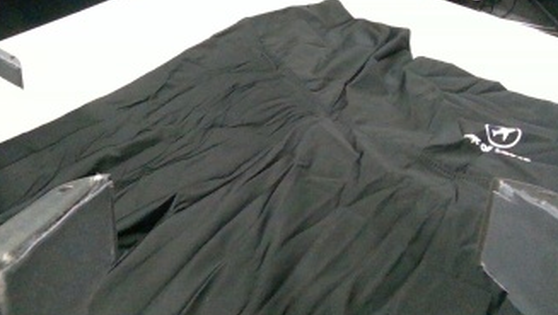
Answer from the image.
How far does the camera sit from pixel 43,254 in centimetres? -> roughly 6.0 cm
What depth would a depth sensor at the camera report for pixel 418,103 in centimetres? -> roughly 29.5 cm
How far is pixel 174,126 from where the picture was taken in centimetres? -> roughly 30.1 cm
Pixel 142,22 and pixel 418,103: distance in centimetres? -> roughly 33.1 cm
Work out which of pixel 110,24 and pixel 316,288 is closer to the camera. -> pixel 316,288
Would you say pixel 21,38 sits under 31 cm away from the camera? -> no
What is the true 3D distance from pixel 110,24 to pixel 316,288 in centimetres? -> roughly 40.7 cm
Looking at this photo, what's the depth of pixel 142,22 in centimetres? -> roughly 43.8 cm
